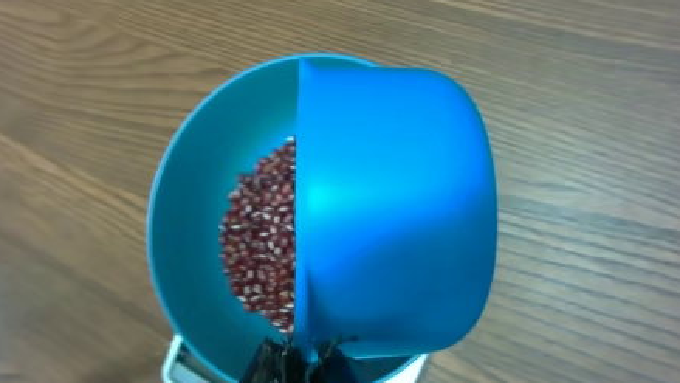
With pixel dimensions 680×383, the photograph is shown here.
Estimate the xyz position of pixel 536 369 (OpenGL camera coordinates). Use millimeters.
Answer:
(114, -103, -298)

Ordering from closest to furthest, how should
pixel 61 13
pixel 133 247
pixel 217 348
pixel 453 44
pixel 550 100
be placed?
pixel 217 348, pixel 550 100, pixel 453 44, pixel 133 247, pixel 61 13

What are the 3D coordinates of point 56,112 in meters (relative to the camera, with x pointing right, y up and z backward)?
(-0.245, 0.068, -0.419)

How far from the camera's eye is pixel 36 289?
39.1 cm

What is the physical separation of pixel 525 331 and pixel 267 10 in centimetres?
29.0

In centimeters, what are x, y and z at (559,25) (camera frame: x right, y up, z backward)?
(14.2, 10.7, -33.0)

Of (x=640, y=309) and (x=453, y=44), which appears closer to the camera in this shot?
(x=640, y=309)

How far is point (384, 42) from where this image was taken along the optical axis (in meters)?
0.358

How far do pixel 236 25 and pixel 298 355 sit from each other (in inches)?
13.84

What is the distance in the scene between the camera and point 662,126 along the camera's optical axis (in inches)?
12.02

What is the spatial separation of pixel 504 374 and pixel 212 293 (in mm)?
177

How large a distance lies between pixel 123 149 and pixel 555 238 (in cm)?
32.1

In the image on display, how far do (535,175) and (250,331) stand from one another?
0.643 feet

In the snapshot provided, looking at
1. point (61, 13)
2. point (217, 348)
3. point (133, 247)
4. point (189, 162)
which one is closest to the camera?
point (217, 348)

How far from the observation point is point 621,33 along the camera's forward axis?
0.320 meters

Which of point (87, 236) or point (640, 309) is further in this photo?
point (87, 236)

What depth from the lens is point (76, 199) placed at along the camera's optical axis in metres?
0.397

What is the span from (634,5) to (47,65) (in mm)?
459

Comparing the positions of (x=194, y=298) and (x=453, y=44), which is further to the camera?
(x=453, y=44)

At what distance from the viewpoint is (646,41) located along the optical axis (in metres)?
0.316

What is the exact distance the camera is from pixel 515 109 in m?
0.327

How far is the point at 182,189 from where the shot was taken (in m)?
0.278

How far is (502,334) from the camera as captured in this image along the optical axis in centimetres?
30.6
